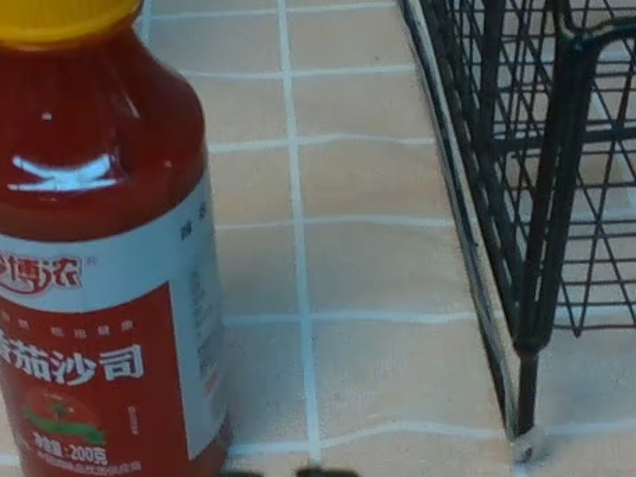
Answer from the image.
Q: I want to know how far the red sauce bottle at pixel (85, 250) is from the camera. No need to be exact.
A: 0.23 m.
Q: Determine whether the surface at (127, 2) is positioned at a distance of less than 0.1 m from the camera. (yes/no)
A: No.
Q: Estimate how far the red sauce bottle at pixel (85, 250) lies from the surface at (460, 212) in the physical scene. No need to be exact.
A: 0.16 m.
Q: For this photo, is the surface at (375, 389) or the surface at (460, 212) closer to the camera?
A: The surface at (375, 389).
